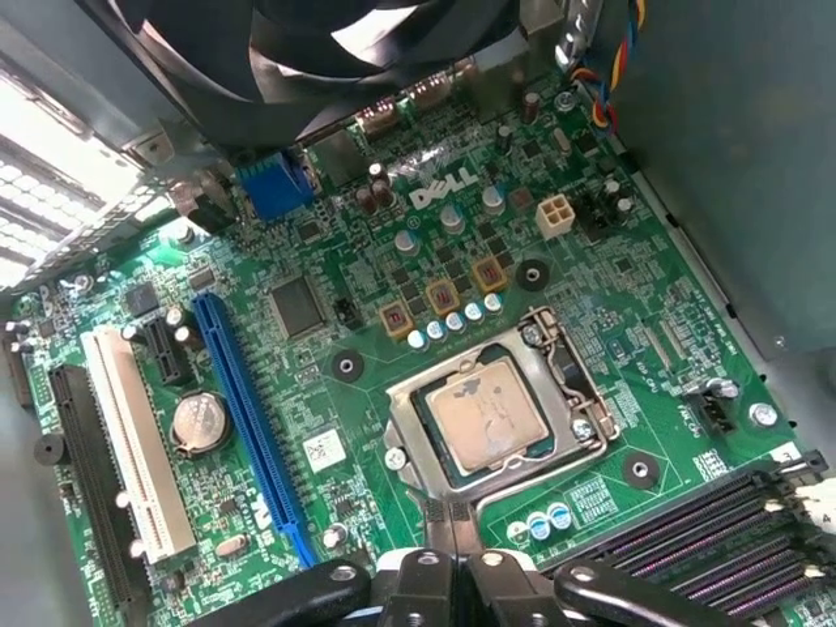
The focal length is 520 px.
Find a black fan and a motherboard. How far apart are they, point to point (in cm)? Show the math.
Black fan: at (263, 72), depth ≈ 14.5 cm
Motherboard: at (483, 327), depth ≈ 18.5 cm
Difference across the image ≈ 9.9 cm
Depth difference = 18.5 - 14.5 = 4.0 cm
Total distance = √(difference across the image² + depth difference²) = √(9.9² + 4.0²) = 10.7 cm
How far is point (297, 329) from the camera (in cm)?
19.4
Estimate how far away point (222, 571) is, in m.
0.180
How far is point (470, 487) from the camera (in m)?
0.171
